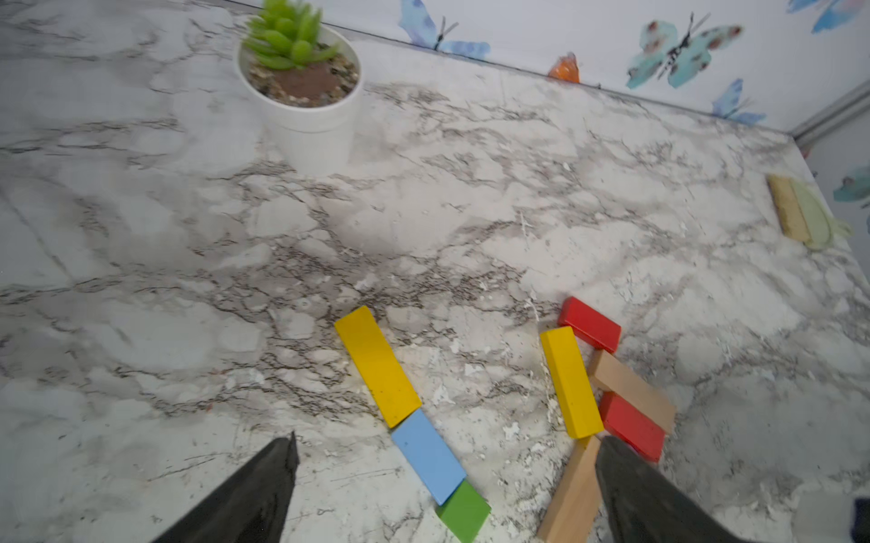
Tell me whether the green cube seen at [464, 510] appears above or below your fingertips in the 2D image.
below
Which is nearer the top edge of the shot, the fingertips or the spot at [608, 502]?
the fingertips
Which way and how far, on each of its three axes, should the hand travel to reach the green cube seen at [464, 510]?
right: 0.7 inches / down: 6.3 inches / forward: 2.6 inches
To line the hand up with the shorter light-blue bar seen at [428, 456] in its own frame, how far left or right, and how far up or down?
left: 0.3 inches / down: 5.2 inches
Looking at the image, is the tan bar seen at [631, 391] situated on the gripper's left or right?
right
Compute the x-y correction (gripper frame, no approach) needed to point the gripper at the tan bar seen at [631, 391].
right: 7.3 inches / down: 5.3 inches
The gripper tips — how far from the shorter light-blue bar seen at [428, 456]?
6.2 inches
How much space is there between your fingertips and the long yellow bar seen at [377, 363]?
6.2 inches
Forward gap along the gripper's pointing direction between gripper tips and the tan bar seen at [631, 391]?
6.0 inches
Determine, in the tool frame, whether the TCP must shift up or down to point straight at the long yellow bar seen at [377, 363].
down
